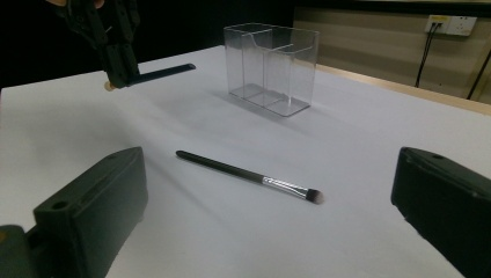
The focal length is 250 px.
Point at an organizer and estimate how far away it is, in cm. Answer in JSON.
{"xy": [271, 51], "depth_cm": 30.6}
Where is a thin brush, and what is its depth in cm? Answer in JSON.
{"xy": [313, 195], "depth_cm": 20.8}
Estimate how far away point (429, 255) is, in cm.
16.5
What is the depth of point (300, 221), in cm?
19.2
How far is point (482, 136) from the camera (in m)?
0.282
